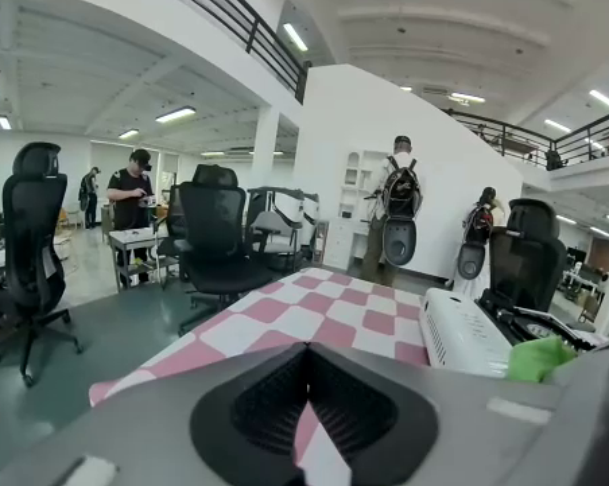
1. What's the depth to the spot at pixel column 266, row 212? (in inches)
93.1 inches or so.
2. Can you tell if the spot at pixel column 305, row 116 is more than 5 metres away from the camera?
No.
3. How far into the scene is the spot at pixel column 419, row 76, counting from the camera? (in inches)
202.7 inches or so.
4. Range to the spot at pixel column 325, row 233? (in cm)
307.6 centimetres, roughly.
